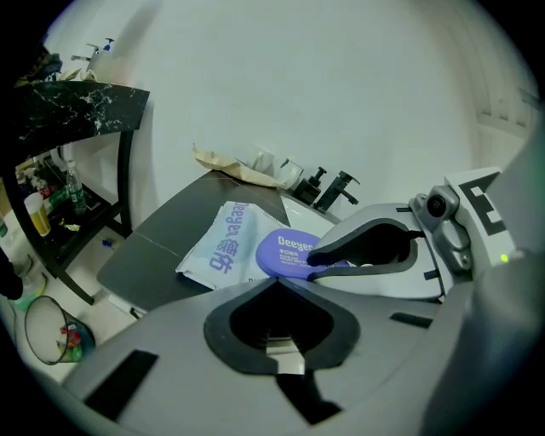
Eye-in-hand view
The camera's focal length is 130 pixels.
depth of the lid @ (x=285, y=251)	121 millimetres
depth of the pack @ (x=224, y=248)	91 millimetres
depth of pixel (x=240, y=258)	92 millimetres
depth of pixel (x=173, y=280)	69 millimetres
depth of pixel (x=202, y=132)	361 millimetres
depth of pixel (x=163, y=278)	66 millimetres
